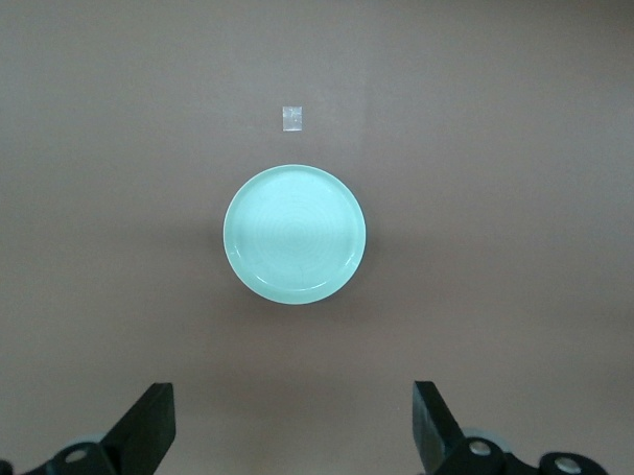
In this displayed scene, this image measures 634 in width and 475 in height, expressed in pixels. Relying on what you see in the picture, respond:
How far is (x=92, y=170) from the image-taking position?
515 mm

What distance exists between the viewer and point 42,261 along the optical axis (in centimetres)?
53.5

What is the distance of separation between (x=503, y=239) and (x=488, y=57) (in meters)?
0.237

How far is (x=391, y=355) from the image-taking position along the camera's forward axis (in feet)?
1.891

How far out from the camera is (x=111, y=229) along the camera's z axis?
530mm

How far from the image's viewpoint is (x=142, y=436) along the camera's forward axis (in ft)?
0.406

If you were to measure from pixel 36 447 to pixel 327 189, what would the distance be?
1.836 ft

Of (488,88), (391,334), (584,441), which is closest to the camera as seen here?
(488,88)

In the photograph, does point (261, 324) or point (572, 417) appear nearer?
point (261, 324)

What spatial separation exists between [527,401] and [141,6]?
74.9 cm

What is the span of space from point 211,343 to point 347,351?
0.626ft

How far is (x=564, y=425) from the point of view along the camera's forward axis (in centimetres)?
60.7

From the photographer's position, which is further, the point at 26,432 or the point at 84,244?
the point at 26,432

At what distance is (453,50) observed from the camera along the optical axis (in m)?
0.502

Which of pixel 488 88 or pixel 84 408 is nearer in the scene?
pixel 488 88

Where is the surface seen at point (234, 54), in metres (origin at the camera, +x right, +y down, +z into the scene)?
(-0.101, -0.224, 0.494)

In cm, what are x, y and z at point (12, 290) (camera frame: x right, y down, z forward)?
(-40.9, 7.2, 54.1)

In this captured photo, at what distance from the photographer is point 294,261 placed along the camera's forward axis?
54.5 centimetres

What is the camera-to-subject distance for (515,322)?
1.882ft

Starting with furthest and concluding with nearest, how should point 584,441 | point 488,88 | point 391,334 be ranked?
point 584,441
point 391,334
point 488,88

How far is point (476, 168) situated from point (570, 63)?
174 mm

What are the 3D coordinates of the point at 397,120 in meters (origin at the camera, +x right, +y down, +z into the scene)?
(0.103, -0.149, 0.516)

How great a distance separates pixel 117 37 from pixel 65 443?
1.841 ft
